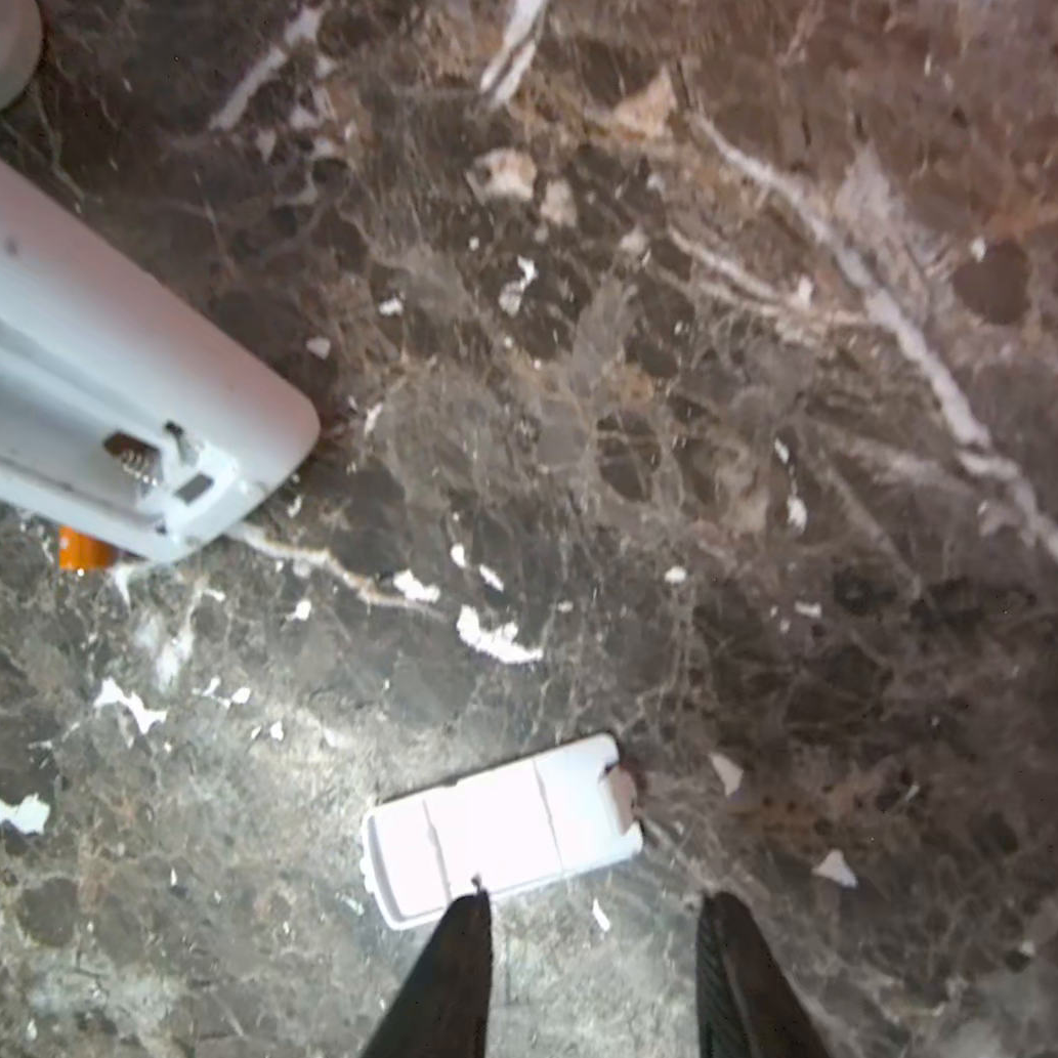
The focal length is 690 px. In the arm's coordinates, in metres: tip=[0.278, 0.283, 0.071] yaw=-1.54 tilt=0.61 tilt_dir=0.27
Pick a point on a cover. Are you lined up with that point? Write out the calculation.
Cover: at (502, 838)
Going straight down, the gripper lands at: (623, 823)
Error right in the picture ≈ -0.027 m
Error up in the picture ≈ -0.003 m
Picture right, in the arm's axes = (cos(yaw), sin(yaw)) = (cos(-1.54), sin(-1.54)) = (0.031, -1.000)
Picture up, in the arm's axes = (-sin(yaw), cos(yaw)) = (1.000, 0.031)
Move = error right · picture right + error up · picture up = -0.027 · (0.031, -1.000) + (-0.003) · (1.000, 0.031) = (-0.004, 0.027) m
New position = tip + move = (0.278, 0.283) + (-0.004, 0.027) = (0.274, 0.310) m
Distance to move = √((-0.004)² + 0.027²) = 0.027 m
Lined up (within 0.02 m)? 0.027 ≥ 0.02, so no
